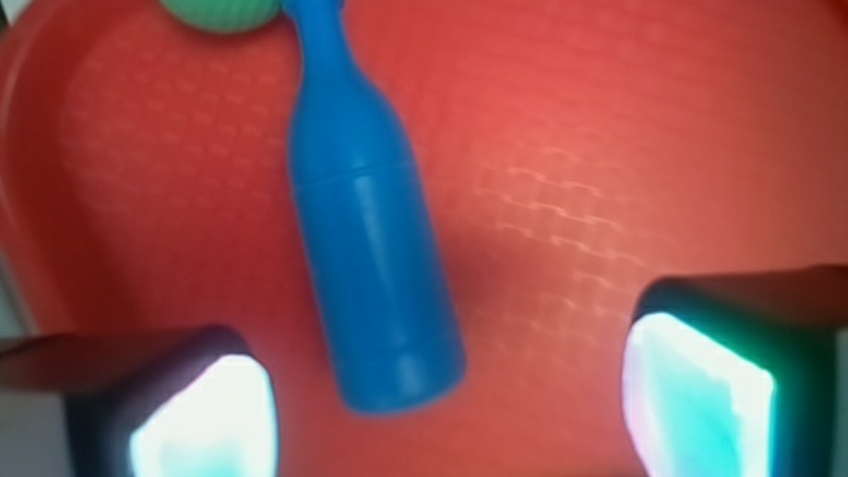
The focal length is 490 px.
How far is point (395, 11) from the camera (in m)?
0.15
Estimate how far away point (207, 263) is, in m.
0.14
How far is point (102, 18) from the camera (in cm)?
14.3
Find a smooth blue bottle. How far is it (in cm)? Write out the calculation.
Position in the image: (392, 334)
Edges: (297, 206), (417, 176)
Apparent span = √((417 − 297)² + (206 − 176)²) = 124 px
Physical span ≈ 2.9 cm
Depth = focal length × physical span / apparent span = 490 × 2.9 / 124 = 11.5 cm
